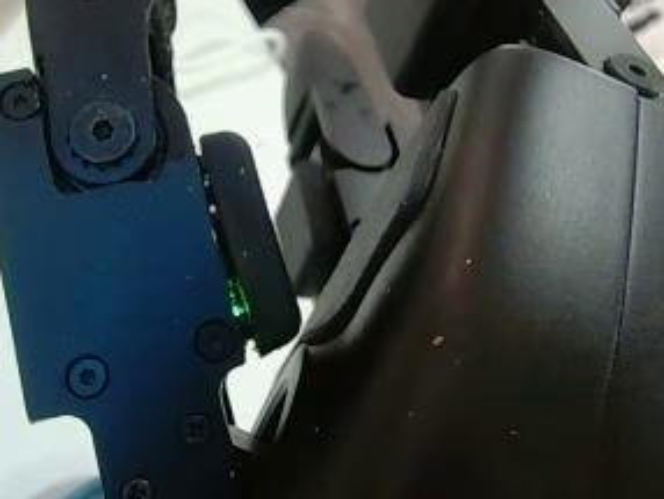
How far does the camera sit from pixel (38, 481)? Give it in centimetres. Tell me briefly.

The z-distance from the camera to pixel (38, 481) is 25.1 centimetres.

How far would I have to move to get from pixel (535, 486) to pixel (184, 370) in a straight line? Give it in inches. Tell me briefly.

Straight-line distance, pixel (535, 486) to pixel (184, 370): 1.3 inches.

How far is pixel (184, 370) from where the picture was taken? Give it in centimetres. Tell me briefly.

Pixel (184, 370) appears at a camera distance of 7.0 centimetres.

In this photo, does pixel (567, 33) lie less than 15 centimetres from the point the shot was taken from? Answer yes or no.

Yes.

